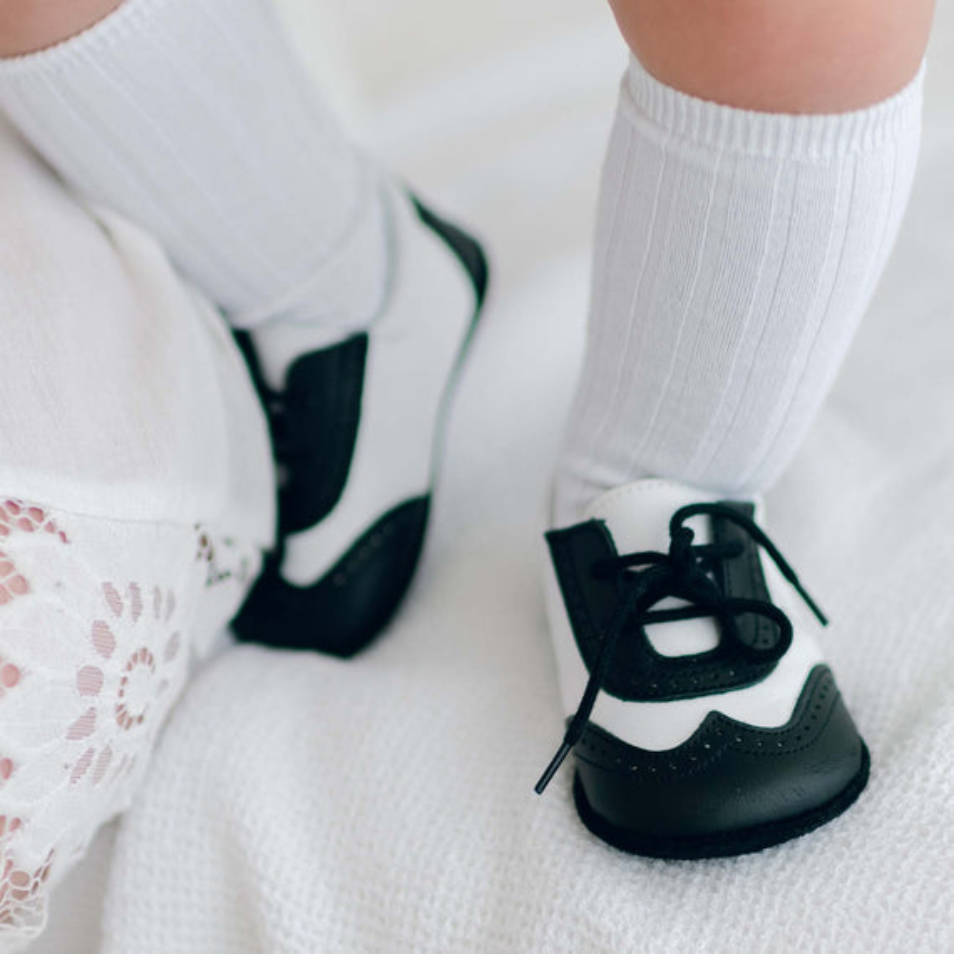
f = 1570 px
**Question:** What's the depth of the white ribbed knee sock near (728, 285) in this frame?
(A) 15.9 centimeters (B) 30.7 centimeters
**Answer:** B

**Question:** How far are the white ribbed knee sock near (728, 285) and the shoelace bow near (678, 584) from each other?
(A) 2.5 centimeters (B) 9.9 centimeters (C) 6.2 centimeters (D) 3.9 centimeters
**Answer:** C

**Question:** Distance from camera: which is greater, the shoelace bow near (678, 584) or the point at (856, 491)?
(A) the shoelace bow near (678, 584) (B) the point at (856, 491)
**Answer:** B

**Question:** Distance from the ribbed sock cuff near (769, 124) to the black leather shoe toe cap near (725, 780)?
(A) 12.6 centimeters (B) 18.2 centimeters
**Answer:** A

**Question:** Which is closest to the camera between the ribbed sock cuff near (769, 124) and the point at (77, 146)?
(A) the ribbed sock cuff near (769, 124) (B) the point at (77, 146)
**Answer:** A

